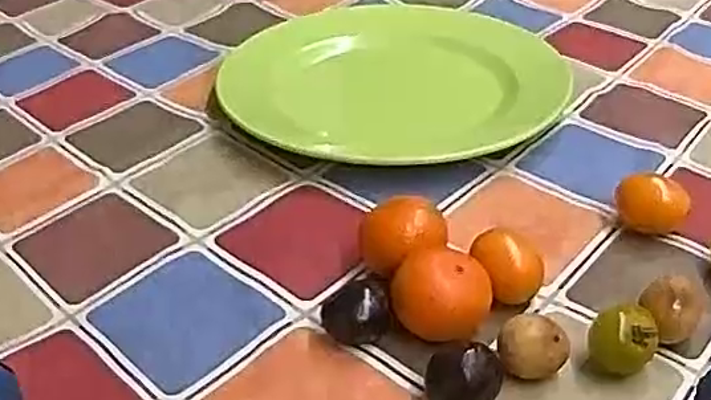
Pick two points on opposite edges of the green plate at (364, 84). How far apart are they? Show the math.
Real span ≈ 21.7 cm
Opposite edges: (216, 84), (571, 84)
Span in the image = 571 - 216 = 355 px
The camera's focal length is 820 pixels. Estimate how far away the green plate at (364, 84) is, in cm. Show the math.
Distance = focal length × real span / span in the image = 820 × 21.7 / 355 = 50.1 cm
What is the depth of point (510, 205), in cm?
41.1
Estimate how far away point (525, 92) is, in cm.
49.3
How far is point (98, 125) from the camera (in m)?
0.499
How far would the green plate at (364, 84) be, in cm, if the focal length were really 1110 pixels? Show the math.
Distance = focal length × real span / span in the image = 1110 × 21.7 / 355 = 67.9 cm
